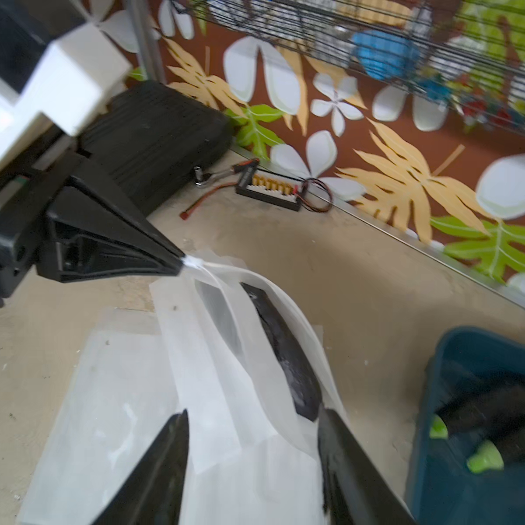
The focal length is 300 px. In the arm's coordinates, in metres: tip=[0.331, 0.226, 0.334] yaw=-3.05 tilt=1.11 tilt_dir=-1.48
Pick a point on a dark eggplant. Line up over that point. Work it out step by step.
Dark eggplant: pixel (510, 396)
Where the gripper would land: (250, 482)
Gap right in the picture: about 0.316 m
Gap up in the picture: about 0.081 m
Picture right, in the arm's axes = (cos(yaw), sin(yaw)) = (cos(-3.05), sin(-3.05)) = (-0.996, -0.091)
Picture up, in the arm's axes = (-sin(yaw), cos(yaw)) = (0.091, -0.996)
Move = gap right * picture right + gap up * picture up = 0.316 * (-0.996, -0.091) + 0.081 * (0.091, -0.996) = (-0.307, -0.109) m
Target = tip + move = (0.331, 0.226) + (-0.307, -0.109) = (0.024, 0.117) m
Length of the move = sqrt((-0.307)^2 + (-0.109)^2) = 0.326 m
Lined up before the move (within 0.02 m)? 0.326 >= 0.02, so no
